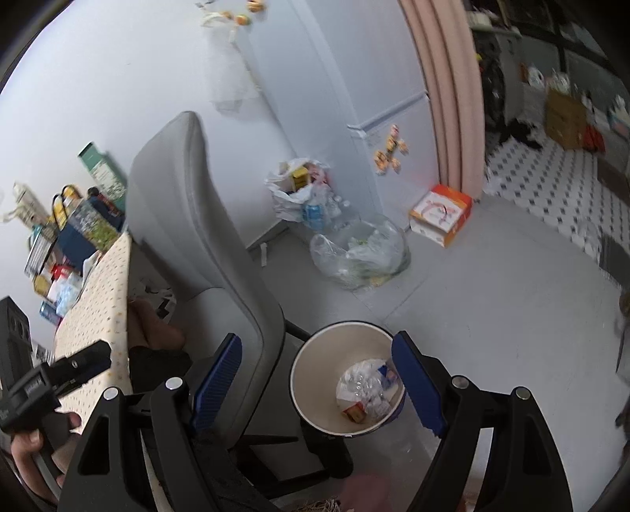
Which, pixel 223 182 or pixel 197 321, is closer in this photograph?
pixel 197 321

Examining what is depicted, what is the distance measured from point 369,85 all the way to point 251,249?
1.055 meters

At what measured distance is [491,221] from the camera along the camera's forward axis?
92.4 cm

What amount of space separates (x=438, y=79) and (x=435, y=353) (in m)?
1.032

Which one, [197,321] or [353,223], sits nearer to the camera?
[197,321]

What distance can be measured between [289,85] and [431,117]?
1.958 feet

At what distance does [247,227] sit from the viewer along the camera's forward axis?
126.5 cm

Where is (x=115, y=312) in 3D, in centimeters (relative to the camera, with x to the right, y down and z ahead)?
(-35.8, 7.7, 31.9)

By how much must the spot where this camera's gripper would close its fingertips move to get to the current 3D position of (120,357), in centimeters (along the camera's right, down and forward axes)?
(-30.4, 10.0, 13.9)

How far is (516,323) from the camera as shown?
653 mm

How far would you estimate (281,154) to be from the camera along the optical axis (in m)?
1.135

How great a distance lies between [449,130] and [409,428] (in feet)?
3.773

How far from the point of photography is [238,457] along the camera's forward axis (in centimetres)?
68.7

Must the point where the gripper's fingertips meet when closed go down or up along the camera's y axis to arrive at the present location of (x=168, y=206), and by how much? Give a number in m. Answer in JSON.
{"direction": "up", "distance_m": 0.196}

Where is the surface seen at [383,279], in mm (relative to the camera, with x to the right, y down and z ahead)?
(278, 38, 967)

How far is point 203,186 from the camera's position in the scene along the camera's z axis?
0.324 metres

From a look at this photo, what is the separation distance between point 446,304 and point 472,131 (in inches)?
27.88

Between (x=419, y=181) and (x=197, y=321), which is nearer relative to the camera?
(x=197, y=321)

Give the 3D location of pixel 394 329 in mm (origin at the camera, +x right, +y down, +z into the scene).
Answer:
(296, 220, 856)

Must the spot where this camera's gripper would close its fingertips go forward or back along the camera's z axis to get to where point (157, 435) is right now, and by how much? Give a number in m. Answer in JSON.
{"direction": "back", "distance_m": 0.082}

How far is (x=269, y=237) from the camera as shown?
1.374 m

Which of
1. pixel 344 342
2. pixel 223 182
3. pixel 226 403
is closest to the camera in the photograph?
pixel 226 403

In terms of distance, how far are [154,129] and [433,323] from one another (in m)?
1.367

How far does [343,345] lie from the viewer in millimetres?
565

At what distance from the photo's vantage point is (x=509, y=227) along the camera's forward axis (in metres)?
0.864

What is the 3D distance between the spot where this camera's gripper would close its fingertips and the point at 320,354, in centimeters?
44.2

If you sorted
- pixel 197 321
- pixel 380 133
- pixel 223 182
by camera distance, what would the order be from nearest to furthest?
pixel 197 321 → pixel 380 133 → pixel 223 182
